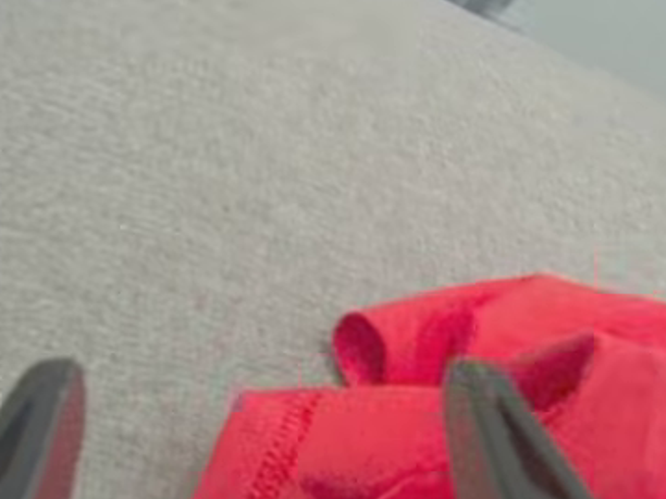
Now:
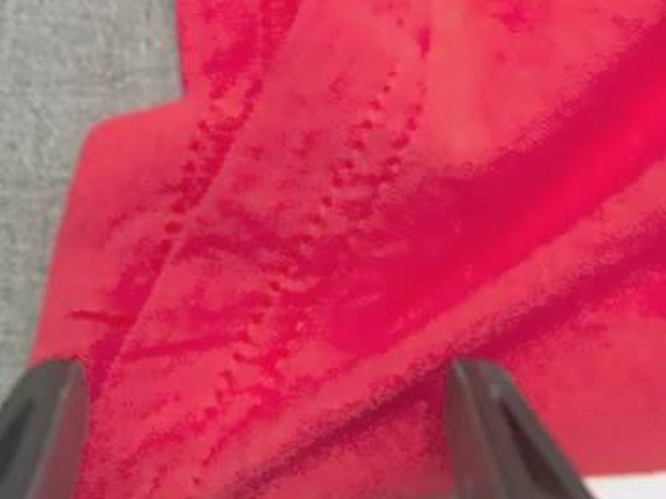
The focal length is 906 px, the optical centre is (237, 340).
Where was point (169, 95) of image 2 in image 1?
out of view
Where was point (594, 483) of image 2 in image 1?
out of view
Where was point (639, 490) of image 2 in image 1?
out of view
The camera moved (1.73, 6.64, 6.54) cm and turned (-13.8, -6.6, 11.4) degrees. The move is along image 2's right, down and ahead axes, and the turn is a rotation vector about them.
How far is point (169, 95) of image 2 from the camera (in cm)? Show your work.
In image 1: out of view, so can't triangulate
Estimated depth ≈ 11.4 cm
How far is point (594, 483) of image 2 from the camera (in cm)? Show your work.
In image 1: out of view, so can't triangulate
Estimated depth ≈ 10.7 cm
